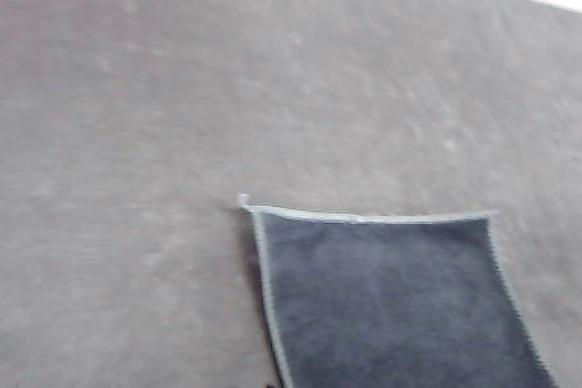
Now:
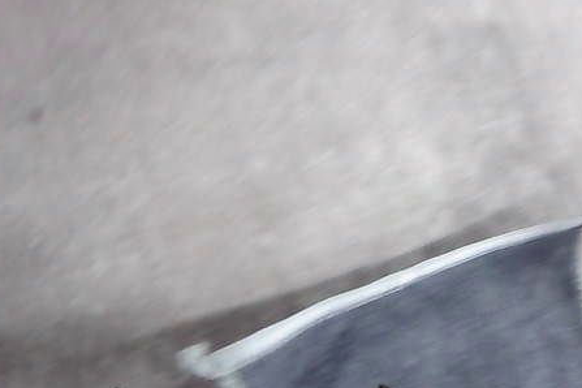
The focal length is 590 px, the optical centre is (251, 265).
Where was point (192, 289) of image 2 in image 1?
[249, 195]
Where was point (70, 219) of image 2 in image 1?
[205, 161]
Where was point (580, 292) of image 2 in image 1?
[496, 263]
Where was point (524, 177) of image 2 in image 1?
[464, 203]
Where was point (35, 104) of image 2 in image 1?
[198, 125]
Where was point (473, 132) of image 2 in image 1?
[427, 174]
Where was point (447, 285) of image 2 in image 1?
[391, 233]
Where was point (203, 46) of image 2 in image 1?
[269, 116]
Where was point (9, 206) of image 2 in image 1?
[184, 152]
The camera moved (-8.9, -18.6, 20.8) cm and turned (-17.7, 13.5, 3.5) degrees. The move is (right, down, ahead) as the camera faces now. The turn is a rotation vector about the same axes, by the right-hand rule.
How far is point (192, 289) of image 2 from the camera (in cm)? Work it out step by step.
Match in image 1: (249, 195)
Lens distortion: small
Corrected for the turn = (249, 195) rotated by (17.7, -13.5, -3.5) degrees = (88, -5)
Parallax in y = -5 − 289 = -294 px
Pixels from centre = -5 − 265 = -270 px
Depth = (focal length × move down − pixels from centre × move ahead) ÷ parallax = (590 × (-18.6) − (-270) × 20.8) ÷ (-294) = (-10974 − (-5616)) ÷ (-294) = -5358 ÷ (-294) = 18.2 cm
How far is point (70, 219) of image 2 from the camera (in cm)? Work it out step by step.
Match in image 1: (205, 161)
Lens distortion: small
Corrected for the turn = (205, 161) rotated by (17.7, -13.5, -3.5) degrees = (31, -49)
Parallax in y = -49 − 219 = -268 px
Pixels from centre = -49 − 265 = -314 px
Depth = (focal length × move down − pixels from centre × move ahead) ÷ parallax = (590 × (-18.6) − (-314) × 20.8) ÷ (-268) = (-10974 − (-6531.2)) ÷ (-268) = -4442.8 ÷ (-268) = 16.6 cm
